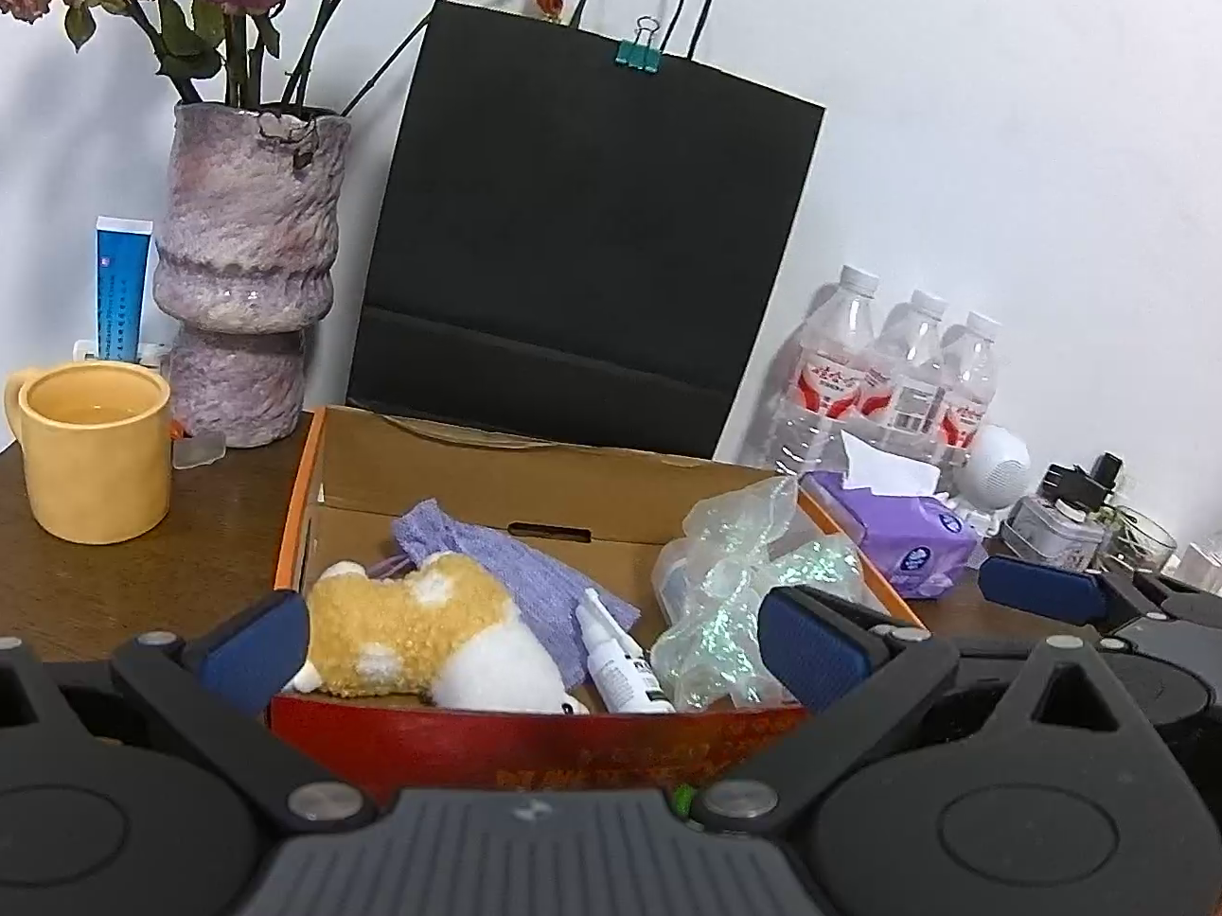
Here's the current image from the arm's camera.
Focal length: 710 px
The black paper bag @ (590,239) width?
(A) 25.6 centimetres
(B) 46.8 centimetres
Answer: A
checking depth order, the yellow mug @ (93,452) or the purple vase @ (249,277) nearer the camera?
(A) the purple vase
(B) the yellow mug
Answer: B
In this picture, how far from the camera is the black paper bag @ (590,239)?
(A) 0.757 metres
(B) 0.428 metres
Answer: B
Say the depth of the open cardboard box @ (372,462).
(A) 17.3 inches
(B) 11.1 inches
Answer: A
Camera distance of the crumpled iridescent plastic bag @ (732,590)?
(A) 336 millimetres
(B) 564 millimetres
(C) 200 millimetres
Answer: A
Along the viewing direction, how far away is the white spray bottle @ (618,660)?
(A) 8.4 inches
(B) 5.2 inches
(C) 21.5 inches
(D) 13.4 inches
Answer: D
